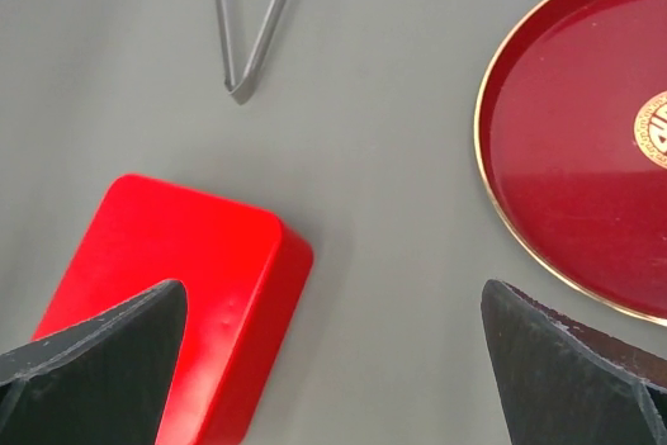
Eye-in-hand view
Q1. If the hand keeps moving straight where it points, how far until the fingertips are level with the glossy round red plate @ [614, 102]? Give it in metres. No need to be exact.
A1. Something like 0.24 metres.

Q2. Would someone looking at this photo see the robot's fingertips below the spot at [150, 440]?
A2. No.

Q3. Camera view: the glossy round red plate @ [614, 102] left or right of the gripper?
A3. Right for the glossy round red plate @ [614, 102].

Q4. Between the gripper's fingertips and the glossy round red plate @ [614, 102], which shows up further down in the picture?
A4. The gripper's fingertips are further down in the picture.

